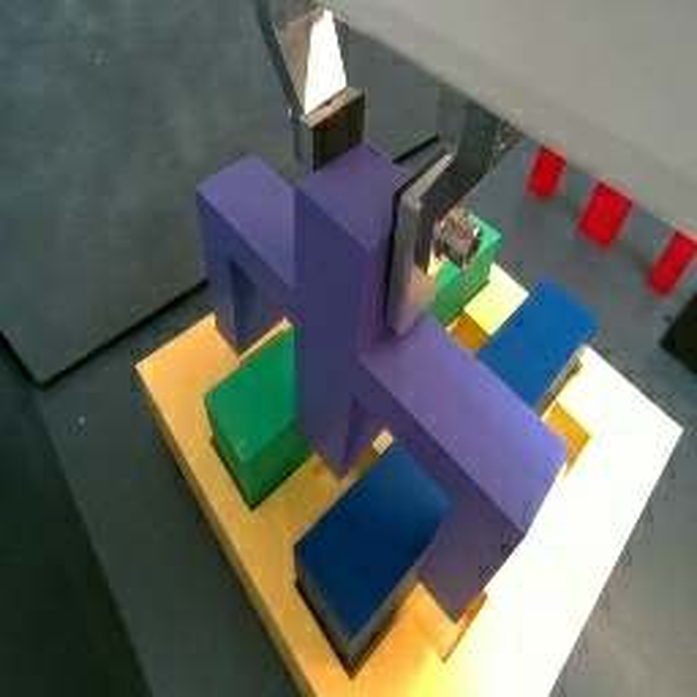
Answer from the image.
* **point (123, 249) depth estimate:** 31.5 cm
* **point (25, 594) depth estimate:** 16.8 cm
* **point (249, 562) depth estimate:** 19.8 cm
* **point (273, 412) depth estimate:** 20.4 cm
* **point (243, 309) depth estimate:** 20.7 cm
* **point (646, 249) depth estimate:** 42.2 cm
